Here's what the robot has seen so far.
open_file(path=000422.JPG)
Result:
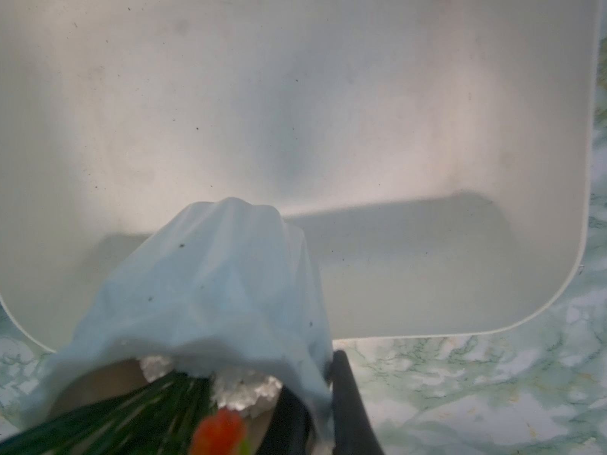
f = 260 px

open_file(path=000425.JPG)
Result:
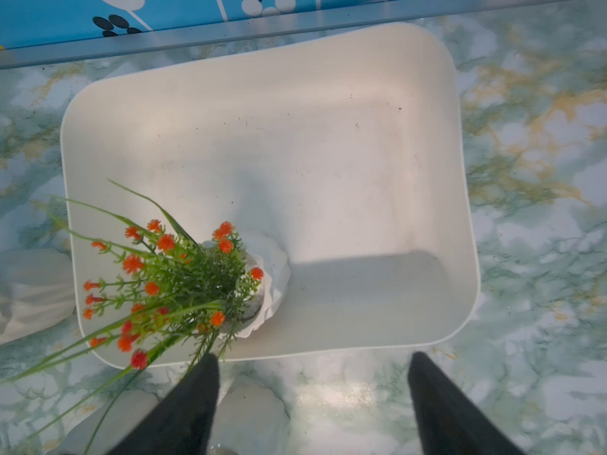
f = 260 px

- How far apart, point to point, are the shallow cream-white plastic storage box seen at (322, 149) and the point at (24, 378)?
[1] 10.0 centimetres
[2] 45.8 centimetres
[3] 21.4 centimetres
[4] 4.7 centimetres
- 2
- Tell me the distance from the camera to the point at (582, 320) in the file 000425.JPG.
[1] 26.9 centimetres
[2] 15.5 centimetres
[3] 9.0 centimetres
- 1
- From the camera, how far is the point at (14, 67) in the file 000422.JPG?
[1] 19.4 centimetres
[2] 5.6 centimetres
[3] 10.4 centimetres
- 1
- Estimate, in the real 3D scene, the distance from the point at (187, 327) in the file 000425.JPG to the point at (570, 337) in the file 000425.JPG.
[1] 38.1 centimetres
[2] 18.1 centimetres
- 1
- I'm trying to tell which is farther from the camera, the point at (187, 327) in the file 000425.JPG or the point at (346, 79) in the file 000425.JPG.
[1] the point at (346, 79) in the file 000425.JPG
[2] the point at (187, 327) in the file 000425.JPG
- 1
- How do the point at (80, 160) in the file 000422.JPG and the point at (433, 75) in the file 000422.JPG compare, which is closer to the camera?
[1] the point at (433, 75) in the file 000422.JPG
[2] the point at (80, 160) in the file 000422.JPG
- 1
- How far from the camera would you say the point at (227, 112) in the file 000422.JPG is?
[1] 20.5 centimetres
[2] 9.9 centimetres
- 1
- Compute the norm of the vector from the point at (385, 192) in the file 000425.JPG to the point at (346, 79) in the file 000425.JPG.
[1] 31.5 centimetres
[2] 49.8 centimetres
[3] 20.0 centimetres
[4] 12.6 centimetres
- 4
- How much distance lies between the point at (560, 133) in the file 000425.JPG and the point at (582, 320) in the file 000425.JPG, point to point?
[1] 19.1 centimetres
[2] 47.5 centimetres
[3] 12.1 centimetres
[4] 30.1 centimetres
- 1
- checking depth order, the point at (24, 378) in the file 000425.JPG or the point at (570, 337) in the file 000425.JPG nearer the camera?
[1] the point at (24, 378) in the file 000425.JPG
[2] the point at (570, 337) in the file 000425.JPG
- 2
